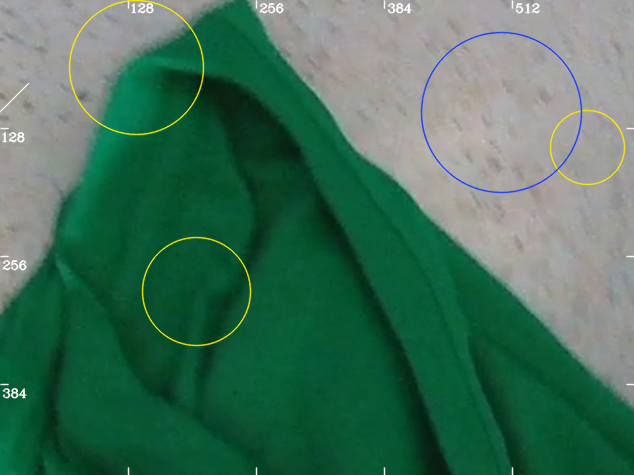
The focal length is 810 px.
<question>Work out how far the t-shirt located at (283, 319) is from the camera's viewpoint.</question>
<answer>about 0.194 m</answer>
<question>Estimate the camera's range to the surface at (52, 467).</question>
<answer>about 0.171 m</answer>
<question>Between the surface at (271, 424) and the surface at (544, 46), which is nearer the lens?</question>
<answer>the surface at (271, 424)</answer>
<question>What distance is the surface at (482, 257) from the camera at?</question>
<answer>about 0.238 m</answer>
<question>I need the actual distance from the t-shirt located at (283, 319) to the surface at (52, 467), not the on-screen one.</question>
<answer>about 0.063 m</answer>
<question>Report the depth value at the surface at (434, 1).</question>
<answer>about 0.252 m</answer>
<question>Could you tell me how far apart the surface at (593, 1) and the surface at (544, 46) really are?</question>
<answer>about 0.024 m</answer>
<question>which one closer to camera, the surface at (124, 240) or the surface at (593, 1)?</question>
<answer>the surface at (124, 240)</answer>
